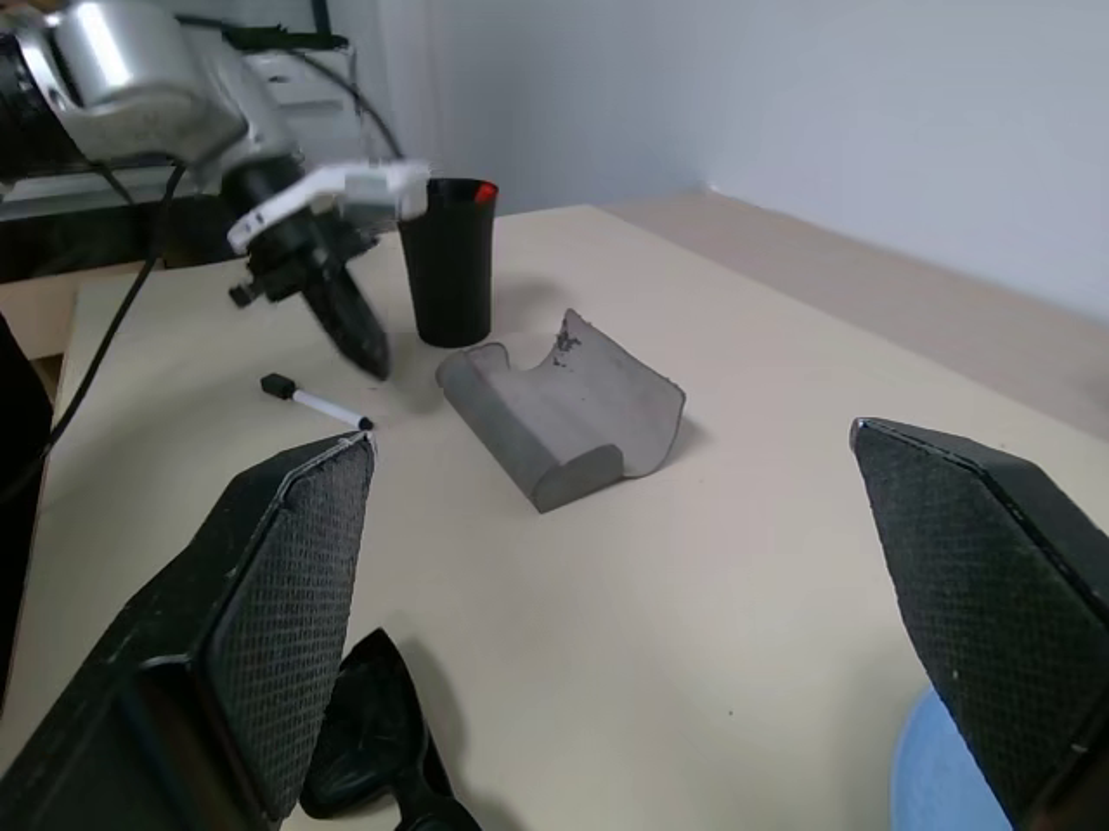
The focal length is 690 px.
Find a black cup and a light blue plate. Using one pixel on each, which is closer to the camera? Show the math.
Black cup: at (437, 284), depth ~ 49.4 cm
Light blue plate: at (941, 792), depth ~ 22.3 cm
Compare the depths: 22.3 < 49.4
Closer: light blue plate
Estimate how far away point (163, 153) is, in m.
0.359
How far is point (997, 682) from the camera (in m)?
0.069
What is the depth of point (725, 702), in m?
0.265
